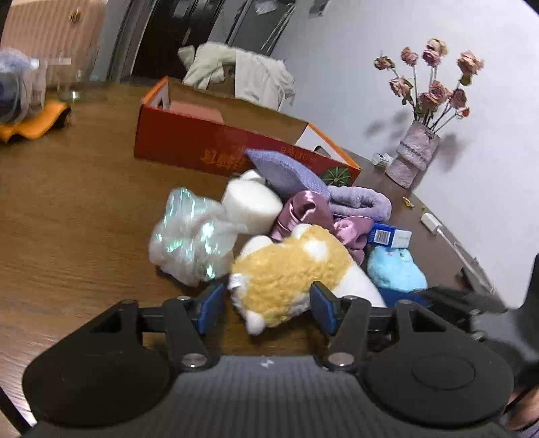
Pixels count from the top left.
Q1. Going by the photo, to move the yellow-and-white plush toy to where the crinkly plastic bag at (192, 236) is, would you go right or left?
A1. Left

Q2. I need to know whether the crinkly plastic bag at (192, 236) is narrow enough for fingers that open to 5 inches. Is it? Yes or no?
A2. Yes

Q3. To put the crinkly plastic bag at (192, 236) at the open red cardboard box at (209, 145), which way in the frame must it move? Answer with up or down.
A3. Up

